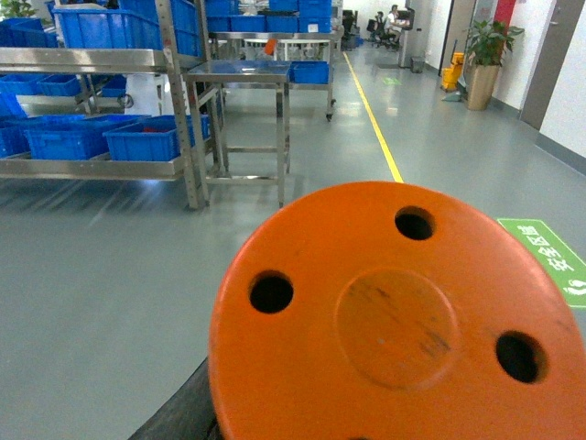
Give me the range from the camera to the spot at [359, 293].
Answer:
I'd estimate 2.9 inches.
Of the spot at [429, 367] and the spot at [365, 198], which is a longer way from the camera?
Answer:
The farther one is the spot at [365, 198].
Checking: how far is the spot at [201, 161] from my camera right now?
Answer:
86.6 inches, roughly.
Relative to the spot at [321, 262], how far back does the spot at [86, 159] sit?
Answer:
The gap is 77.3 inches.
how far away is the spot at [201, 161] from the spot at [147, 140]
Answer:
It comes to 13.1 inches.
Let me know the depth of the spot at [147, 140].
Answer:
Close to 77.6 inches.
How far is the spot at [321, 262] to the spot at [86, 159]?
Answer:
Approximately 91.8 inches.
